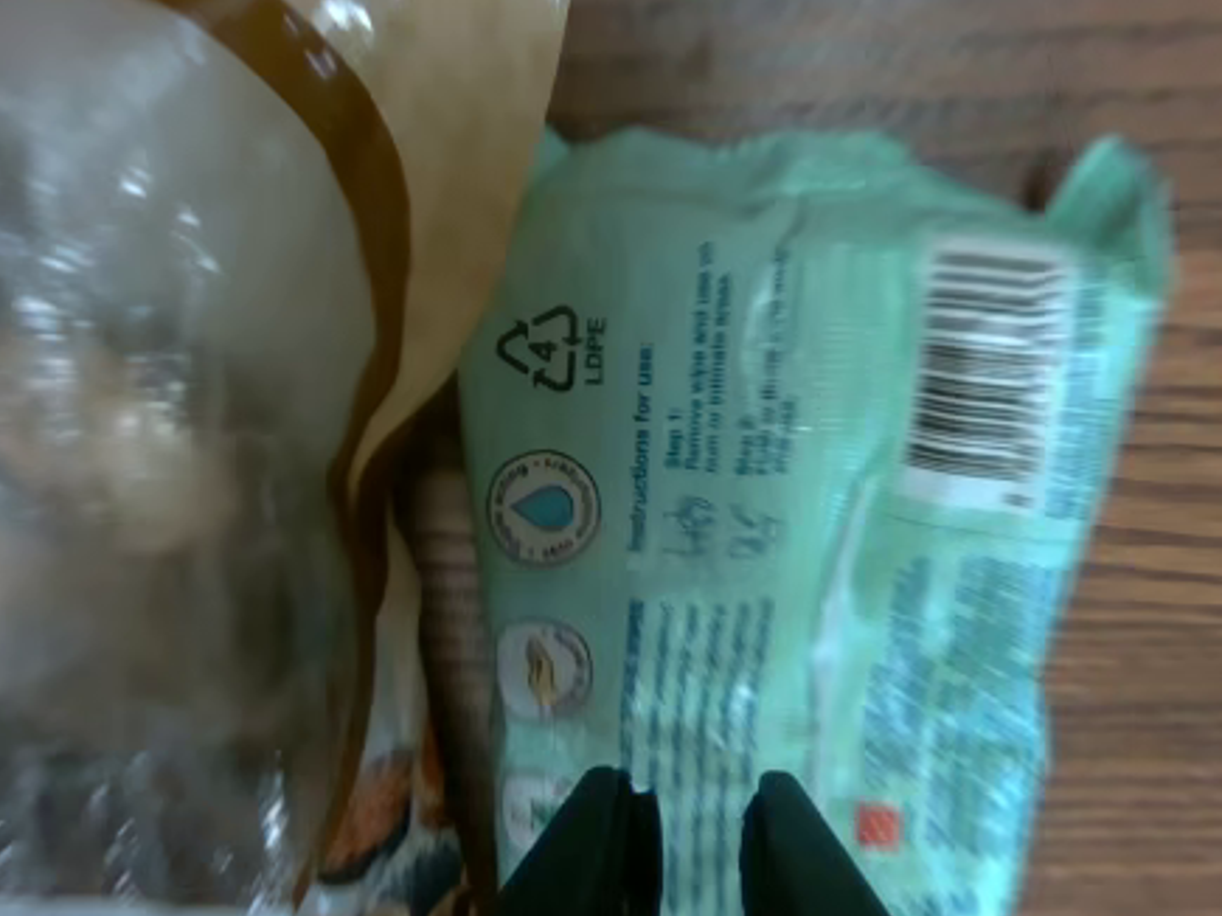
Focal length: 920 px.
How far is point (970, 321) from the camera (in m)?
0.10
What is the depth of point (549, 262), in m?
0.10
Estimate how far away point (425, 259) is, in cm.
9.0
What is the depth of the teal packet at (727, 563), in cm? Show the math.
Real size ~ 6.7 cm
Endpoints: (482, 561), (1074, 568)
Apparent size = sqrt((1074 - 482)**2 + (568 - 561)**2) = 592 px
Distance from the camera = focal length * real size / apparent size = 920 * 6.7 / 592 = 10.4 cm
